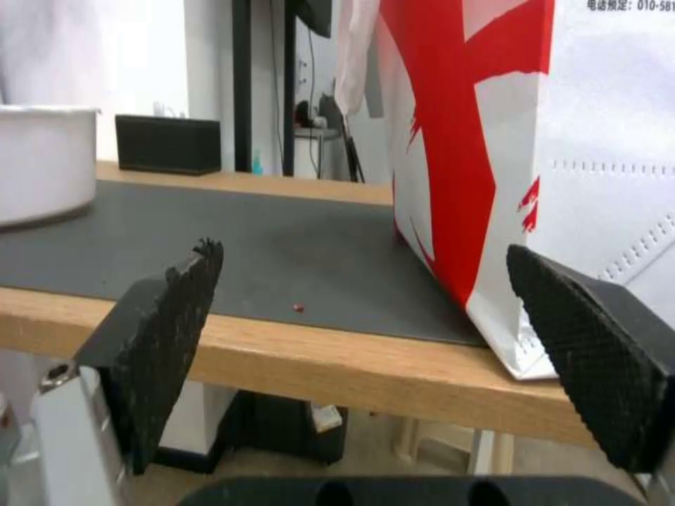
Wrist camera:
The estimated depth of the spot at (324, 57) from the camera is 116.0 inches.
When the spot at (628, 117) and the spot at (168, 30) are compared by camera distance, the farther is the spot at (168, 30).
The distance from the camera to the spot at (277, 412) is 50.3 inches.
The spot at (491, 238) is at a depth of 8.6 inches.
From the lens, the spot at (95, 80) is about 36.1 inches away.
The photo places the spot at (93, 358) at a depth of 2.8 inches.
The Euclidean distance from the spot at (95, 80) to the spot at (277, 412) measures 38.5 inches.
